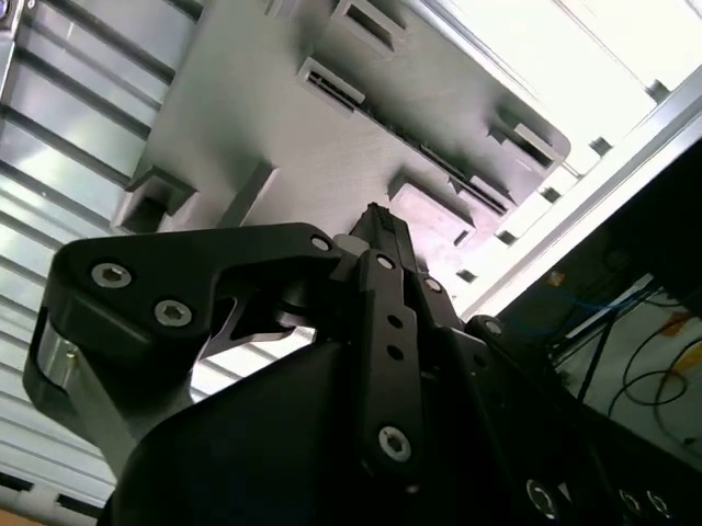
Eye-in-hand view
[INFO] pixel (155, 166) observed depth: 27.4 cm.
[INFO] distance from pixel (155, 166) to pixel (643, 357): 144.0 cm.
[INFO] camera range to pixel (270, 196): 28.1 cm.
[INFO] pixel (657, 83) or pixel (422, 302) in front: Pixel (422, 302).
[INFO] pixel (126, 449) distance from viewpoint: 6.7 cm.
[INFO] depth at pixel (384, 343): 8.7 cm.
